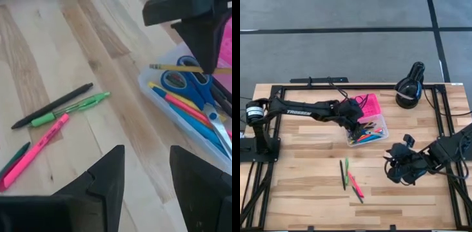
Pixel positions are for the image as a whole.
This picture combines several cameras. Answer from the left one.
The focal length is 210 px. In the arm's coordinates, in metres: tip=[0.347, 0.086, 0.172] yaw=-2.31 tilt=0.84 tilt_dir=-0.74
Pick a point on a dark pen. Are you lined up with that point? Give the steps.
Dark pen: at (53, 103)
Where the gripper would land, going straight down: (134, 197)
Gap right in the picture ≈ -0.130 m
Gap up in the picture ≈ 0.141 m
Picture right, in the arm's axes = (cos(yaw), sin(yaw)) = (cos(-2.31), sin(-2.31)) = (-0.674, -0.739)
Picture up, in the arm's axes = (-sin(yaw), cos(yaw)) = (0.739, -0.674)
Move = gap right × picture right + gap up × picture up = -0.130 × (-0.674, -0.739) + 0.141 × (0.739, -0.674) = (0.192, 0.001) m
Target = tip + move = (0.347, 0.086) + (0.192, 0.001) = (0.539, 0.087) m
Distance to move = √(0.192² + 0.001²) = 0.192 m
Lined up (within 0.02 m)? 0.192 ≥ 0.02, so no
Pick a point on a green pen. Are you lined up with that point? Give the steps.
Green pen: at (71, 107)
Where the gripper would land, going straight down: (134, 197)
Gap right in the picture ≈ -0.101 m
Gap up in the picture ≈ 0.136 m
Picture right, in the arm's axes = (cos(yaw), sin(yaw)) = (cos(-2.31), sin(-2.31)) = (-0.674, -0.739)
Picture up, in the arm's axes = (-sin(yaw), cos(yaw)) = (0.739, -0.674)
Move = gap right × picture right + gap up × picture up = -0.101 × (-0.674, -0.739) + 0.136 × (0.739, -0.674) = (0.169, -0.017) m
Target = tip + move = (0.347, 0.086) + (0.169, -0.017) = (0.516, 0.069) m
Distance to move = √(0.169² + (-0.017)²) = 0.170 m
Lined up (within 0.02 m)? 0.170 ≥ 0.02, so no
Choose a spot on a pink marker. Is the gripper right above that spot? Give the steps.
Pink marker: at (26, 161)
Where the gripper would land, going straight down: (134, 197)
Gap right in the picture ≈ -0.152 m
Gap up in the picture ≈ 0.045 m
Picture right, in the arm's axes = (cos(yaw), sin(yaw)) = (cos(-2.31), sin(-2.31)) = (-0.674, -0.739)
Picture up, in the arm's axes = (-sin(yaw), cos(yaw)) = (0.739, -0.674)
Move = gap right × picture right + gap up × picture up = -0.152 × (-0.674, -0.739) + 0.045 × (0.739, -0.674) = (0.136, 0.082) m
Target = tip + move = (0.347, 0.086) + (0.136, 0.082) = (0.483, 0.168) m
Distance to move = √(0.136² + 0.082²) = 0.159 m
Lined up (within 0.02 m)? 0.159 ≥ 0.02, so no
